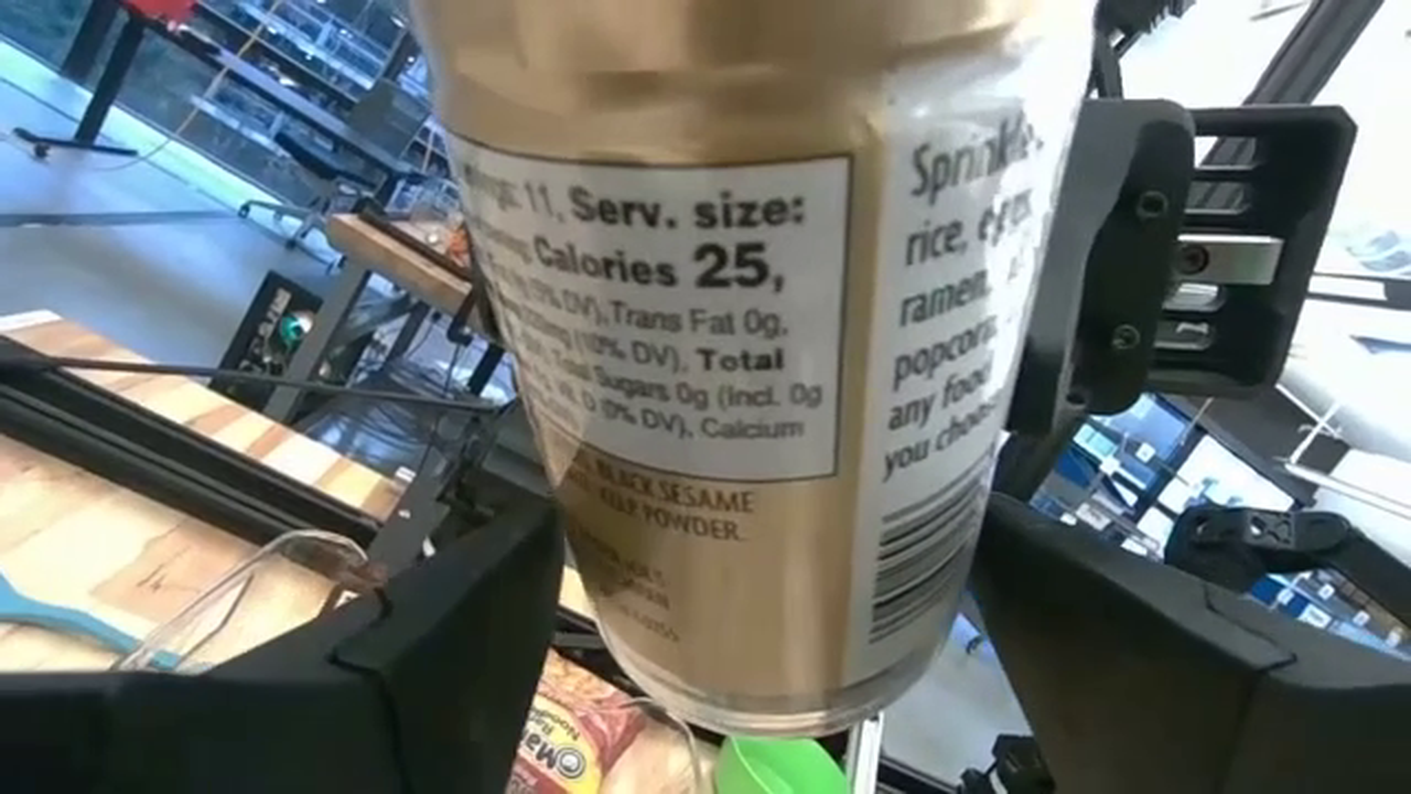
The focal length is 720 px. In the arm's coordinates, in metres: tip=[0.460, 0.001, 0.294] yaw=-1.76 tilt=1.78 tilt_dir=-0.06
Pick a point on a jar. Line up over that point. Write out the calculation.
Jar: at (739, 331)
Spot straight below the gripper: below the picture
Error right in the picture: about -0.022 m
Error up in the picture: about -0.046 m, after correcting for the viewing angle (in raw pixels, the point is above the landing spot)
Picture right, in the arm's axes = (cos(yaw), sin(yaw)) = (cos(-1.76), sin(-1.76)) = (-0.188, -0.982)
Picture up, in the arm's axes = (-sin(yaw), cos(yaw)) = (0.982, -0.188)
Move = error right * picture right + error up * picture up = -0.022 * (-0.188, -0.982) + (-0.046) * (0.982, -0.188) = (-0.041, 0.030) m
New position = tip + move = (0.460, 0.001) + (-0.041, 0.030) = (0.419, 0.031) m
Length of the move = sqrt((-0.041)^2 + 0.030^2) = 0.051 m
Lined up before moving (within 0.02 m)? 0.051 >= 0.02, so no
